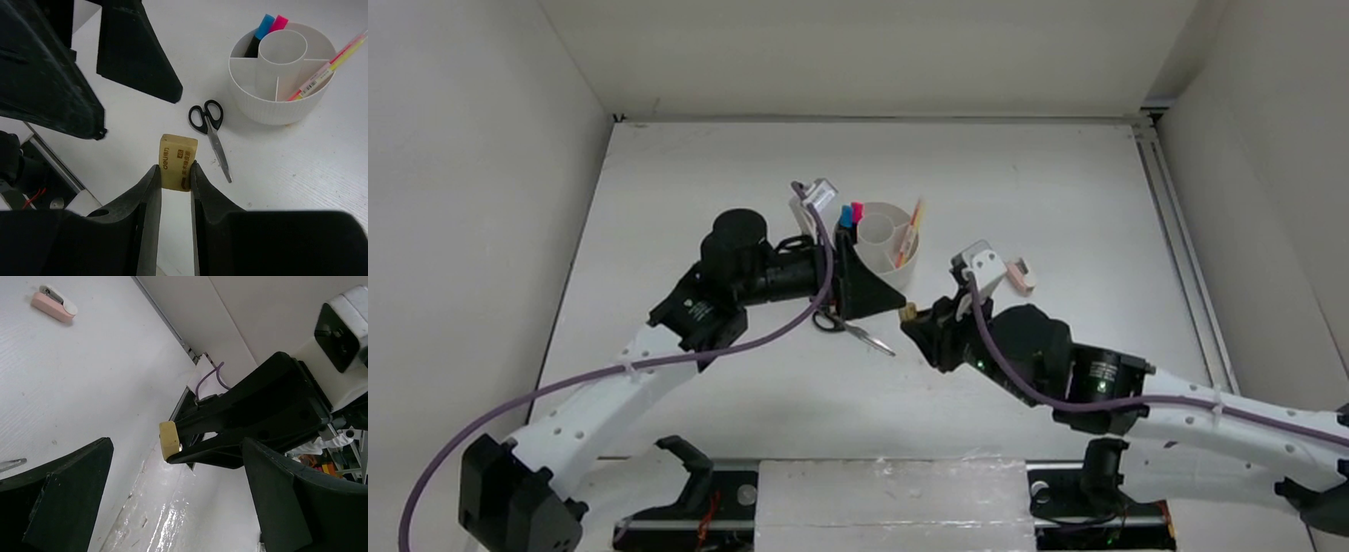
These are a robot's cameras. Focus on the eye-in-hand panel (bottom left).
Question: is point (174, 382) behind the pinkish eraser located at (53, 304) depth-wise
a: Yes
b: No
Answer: a

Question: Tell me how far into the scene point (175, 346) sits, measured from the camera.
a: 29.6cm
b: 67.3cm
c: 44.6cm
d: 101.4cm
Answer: b

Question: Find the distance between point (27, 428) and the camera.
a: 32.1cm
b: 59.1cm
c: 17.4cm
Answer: a

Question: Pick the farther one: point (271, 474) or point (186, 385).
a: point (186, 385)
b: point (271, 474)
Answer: a

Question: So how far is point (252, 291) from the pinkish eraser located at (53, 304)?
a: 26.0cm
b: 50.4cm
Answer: b

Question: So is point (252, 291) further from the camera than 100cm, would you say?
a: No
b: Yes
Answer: a

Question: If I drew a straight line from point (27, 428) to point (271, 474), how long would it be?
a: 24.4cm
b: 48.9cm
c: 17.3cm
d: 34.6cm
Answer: d

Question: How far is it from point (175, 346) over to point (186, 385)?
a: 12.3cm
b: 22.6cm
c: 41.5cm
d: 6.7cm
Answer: a

